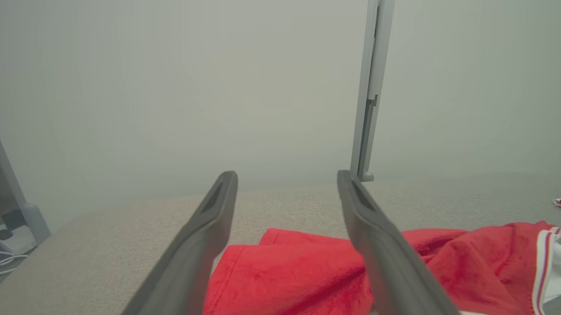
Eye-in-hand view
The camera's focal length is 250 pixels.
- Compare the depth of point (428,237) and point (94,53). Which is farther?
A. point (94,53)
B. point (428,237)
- A
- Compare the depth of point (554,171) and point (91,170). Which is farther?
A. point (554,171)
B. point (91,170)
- A
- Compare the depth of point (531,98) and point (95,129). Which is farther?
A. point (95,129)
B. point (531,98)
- B
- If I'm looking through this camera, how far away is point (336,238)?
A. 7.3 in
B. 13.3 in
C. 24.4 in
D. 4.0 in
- B
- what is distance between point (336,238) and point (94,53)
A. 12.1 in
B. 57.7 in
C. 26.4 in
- C
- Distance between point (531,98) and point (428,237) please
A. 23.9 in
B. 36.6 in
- B
